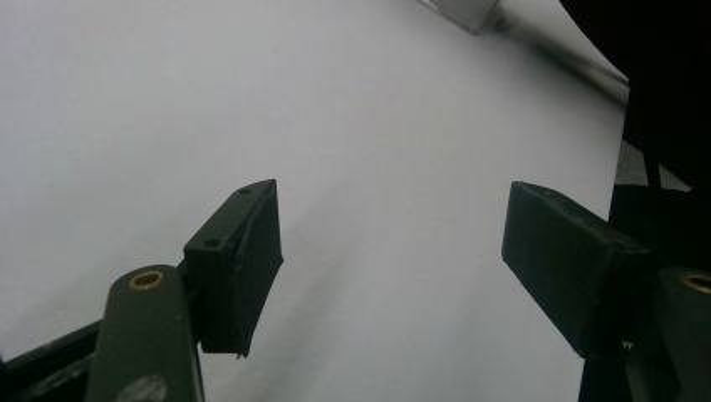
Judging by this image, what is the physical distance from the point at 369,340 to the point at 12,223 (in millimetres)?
153

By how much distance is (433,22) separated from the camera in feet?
1.06

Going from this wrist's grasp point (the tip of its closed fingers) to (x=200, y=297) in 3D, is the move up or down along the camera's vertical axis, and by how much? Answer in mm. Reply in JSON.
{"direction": "down", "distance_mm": 17}

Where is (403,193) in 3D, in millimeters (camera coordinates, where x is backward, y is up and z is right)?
(-210, 5, 27)

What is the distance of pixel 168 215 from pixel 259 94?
9.4 centimetres

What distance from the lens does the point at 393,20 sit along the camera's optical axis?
1.008 feet

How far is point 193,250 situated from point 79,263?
110 mm

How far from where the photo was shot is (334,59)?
0.26 metres

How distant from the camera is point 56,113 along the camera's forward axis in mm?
176

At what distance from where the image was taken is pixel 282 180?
191mm

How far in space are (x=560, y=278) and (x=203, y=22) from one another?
257mm

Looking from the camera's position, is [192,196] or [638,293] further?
[192,196]

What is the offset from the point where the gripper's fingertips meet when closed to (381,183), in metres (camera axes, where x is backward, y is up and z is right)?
(-0.098, 0.012, 0.005)

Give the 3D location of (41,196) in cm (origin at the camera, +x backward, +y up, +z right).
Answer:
(-15.3, 0.2, -13.3)

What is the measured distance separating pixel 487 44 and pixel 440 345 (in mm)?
278

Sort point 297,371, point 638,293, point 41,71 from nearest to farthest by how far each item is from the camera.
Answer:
point 638,293
point 297,371
point 41,71

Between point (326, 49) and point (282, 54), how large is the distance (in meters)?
0.03

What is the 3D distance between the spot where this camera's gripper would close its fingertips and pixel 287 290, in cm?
7.4

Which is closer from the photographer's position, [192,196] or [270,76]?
[192,196]

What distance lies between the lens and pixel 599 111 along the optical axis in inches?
12.80

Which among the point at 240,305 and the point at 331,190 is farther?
the point at 331,190

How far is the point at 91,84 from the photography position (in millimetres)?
191

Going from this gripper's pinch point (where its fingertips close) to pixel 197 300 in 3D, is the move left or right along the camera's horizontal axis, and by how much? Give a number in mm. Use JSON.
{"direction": "left", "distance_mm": 40}

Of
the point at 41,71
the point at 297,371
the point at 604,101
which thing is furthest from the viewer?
the point at 604,101

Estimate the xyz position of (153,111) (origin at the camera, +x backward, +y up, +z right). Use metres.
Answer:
(-0.193, 0.048, -0.108)

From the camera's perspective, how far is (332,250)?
17.8 centimetres

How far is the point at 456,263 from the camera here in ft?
0.64
